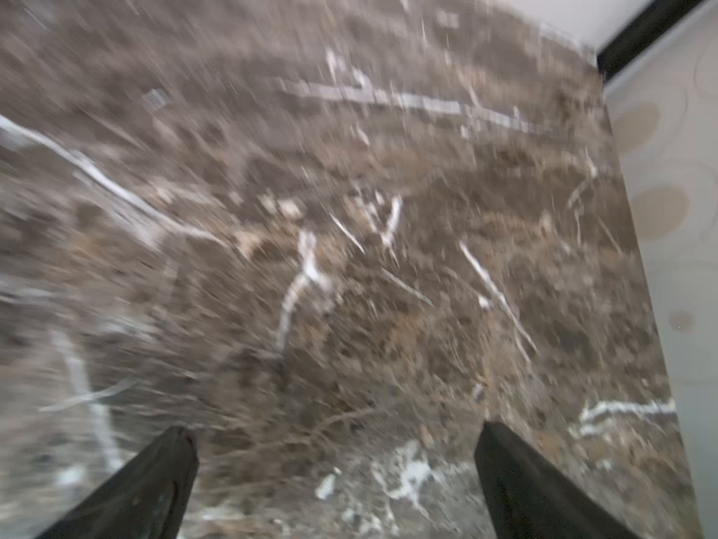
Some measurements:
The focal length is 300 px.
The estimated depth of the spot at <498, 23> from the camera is 35.7 cm.
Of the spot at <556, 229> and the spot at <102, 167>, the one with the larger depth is the spot at <556, 229>.
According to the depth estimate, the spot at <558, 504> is 7.0 cm from the camera.
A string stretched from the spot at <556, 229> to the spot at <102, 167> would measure 33.3 cm.
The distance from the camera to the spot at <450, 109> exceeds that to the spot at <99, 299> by 13.6 cm.
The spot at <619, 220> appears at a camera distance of 30.3 cm.
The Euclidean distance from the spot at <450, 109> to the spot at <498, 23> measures 17.0 cm.
